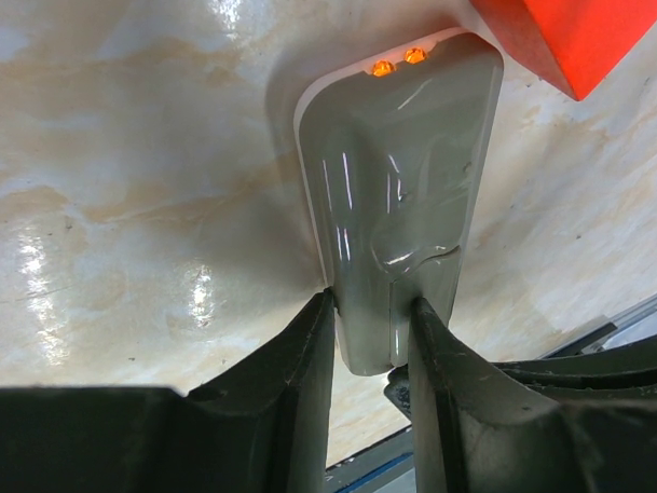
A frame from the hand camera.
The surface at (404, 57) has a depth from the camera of 92 millimetres.
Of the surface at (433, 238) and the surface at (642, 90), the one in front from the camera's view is the surface at (433, 238).
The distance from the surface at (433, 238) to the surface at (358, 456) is 260 millimetres.
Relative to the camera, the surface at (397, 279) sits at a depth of 130 millimetres.
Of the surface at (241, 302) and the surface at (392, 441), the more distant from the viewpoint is the surface at (392, 441).
